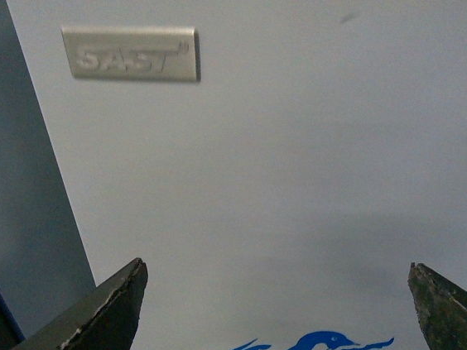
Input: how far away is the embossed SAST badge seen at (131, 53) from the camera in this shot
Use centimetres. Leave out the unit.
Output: 18.9
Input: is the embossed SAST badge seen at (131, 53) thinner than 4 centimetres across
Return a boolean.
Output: true
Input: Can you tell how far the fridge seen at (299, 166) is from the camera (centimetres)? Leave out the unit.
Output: 21.0
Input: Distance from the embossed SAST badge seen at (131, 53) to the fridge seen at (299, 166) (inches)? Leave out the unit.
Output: 4.7
